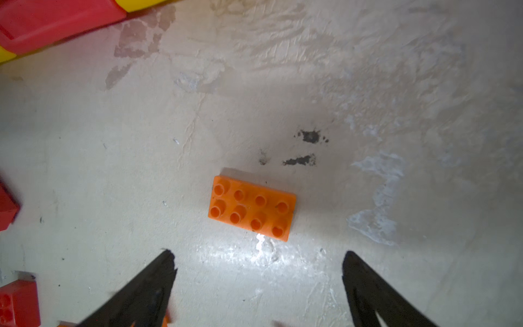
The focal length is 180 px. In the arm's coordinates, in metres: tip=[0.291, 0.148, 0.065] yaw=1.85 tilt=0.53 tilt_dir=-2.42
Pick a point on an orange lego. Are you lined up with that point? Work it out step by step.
Orange lego: pixel (257, 208)
Where the gripper would land: (269, 236)
Error right in the image: about -0.011 m
Error up in the image: about 0.018 m
Image right, in the arm's axes = (cos(yaw), sin(yaw)) = (cos(1.85), sin(1.85)) = (-0.276, 0.961)
Image up, in the arm's axes = (-sin(yaw), cos(yaw)) = (-0.961, -0.276)
Move = error right * image right + error up * image up = -0.011 * (-0.276, 0.961) + 0.018 * (-0.961, -0.276) = (-0.014, -0.016) m
Target = tip + move = (0.291, 0.148) + (-0.014, -0.016) = (0.277, 0.132) m
Distance to move = sqrt((-0.014)^2 + (-0.016)^2) = 0.021 m
Lined up (within 0.02 m)? 0.021 >= 0.02, so no
